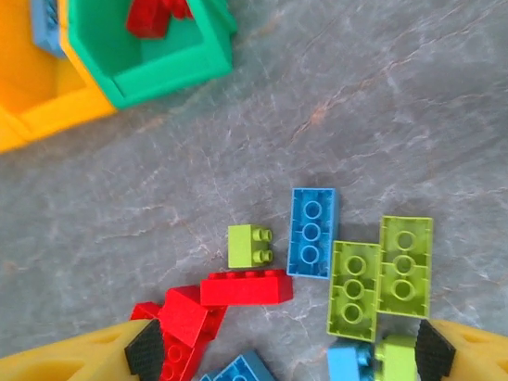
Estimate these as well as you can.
Which lateral side of the chunky red block at pixel 268,286, as seen in the photo, are the fingertips on?
Right
Suppose the gripper doesn't move. Would the blue brick at pixel 313,221 need to move left to come in line with it? Yes or no?
Yes
Do the gripper's fingertips sit within 0.079 m of the small lime green brick at pixel 249,251, measured in a straight line? Yes or no?
No
